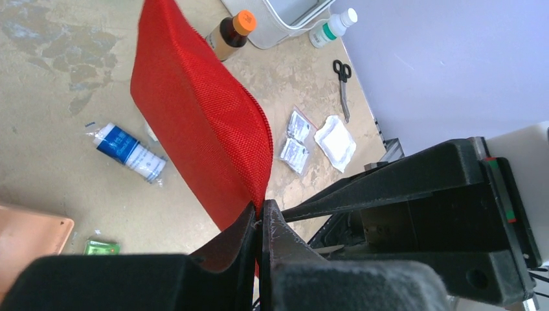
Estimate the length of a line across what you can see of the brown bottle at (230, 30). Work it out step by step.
Actual size ~ 4.3 cm
Opposite edges: (222, 20), (243, 45)
Size in the image = sqrt((243 - 222)**2 + (45 - 20)**2) = 33 px
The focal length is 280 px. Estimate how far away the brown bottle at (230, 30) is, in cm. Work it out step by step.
Depth = focal length * actual size / size in the image = 280 * 4.3 / 33 = 36.5 cm
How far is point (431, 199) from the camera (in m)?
0.147
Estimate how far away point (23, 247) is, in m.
0.280
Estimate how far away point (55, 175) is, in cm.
30.5
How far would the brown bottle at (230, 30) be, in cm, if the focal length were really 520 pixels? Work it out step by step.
Depth = focal length * actual size / size in the image = 520 * 4.3 / 33 = 67.8 cm
